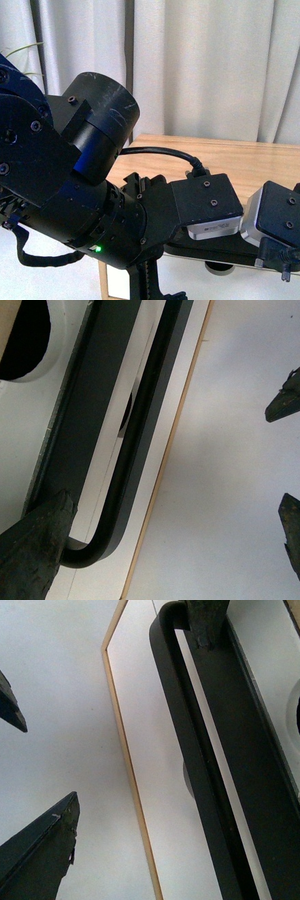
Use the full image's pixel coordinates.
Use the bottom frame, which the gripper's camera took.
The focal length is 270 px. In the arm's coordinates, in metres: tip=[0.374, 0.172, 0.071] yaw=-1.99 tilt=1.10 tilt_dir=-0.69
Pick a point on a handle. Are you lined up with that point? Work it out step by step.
Handle: at (184, 744)
Spot straight below the gripper: (83, 847)
Offset right in the image ≈ 0.001 m
Offset up in the image ≈ 0.023 m
Image right, in the arm's axes = (cos(yaw), sin(yaw)) = (cos(-1.99), sin(-1.99)) = (-0.407, -0.913)
Image up, in the arm's axes = (-sin(yaw), cos(yaw)) = (0.913, -0.407)
Move = offset right * image right + offset up * image up = 0.001 * (-0.407, -0.913) + 0.023 * (0.913, -0.407) = (0.021, -0.010) m
Target = tip + move = (0.374, 0.172) + (0.021, -0.010) = (0.395, 0.162) m
Distance to move = sqrt(0.021^2 + (-0.010)^2) = 0.023 m
Lined up (within 0.02 m)? 0.023 >= 0.02, so no
